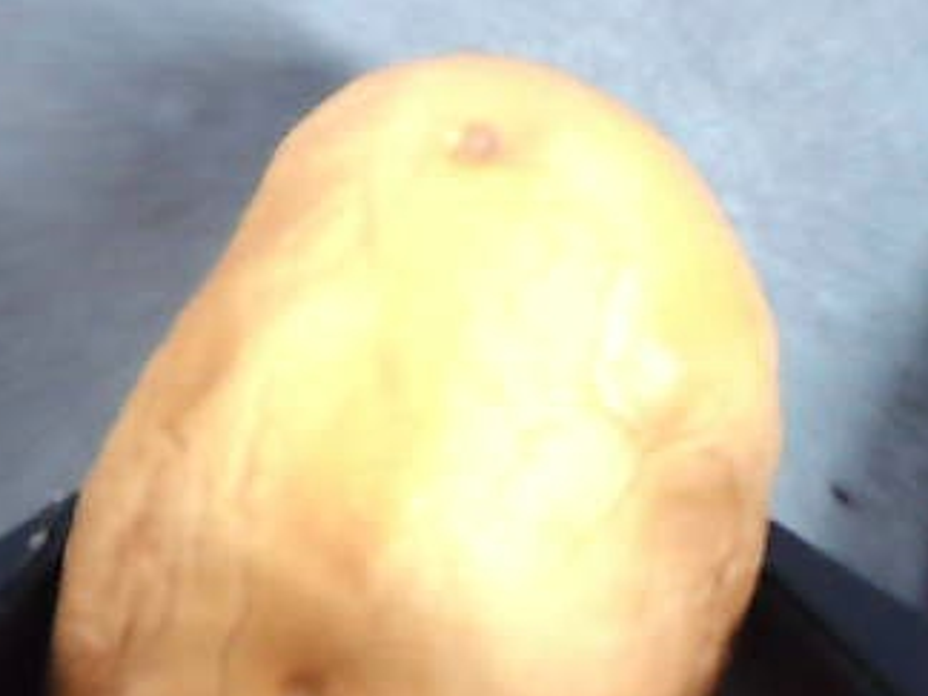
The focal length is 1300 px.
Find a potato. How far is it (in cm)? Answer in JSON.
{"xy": [413, 554], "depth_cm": 8.3}
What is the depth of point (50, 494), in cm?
18.6
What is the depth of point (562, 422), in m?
0.09
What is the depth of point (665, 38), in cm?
20.5
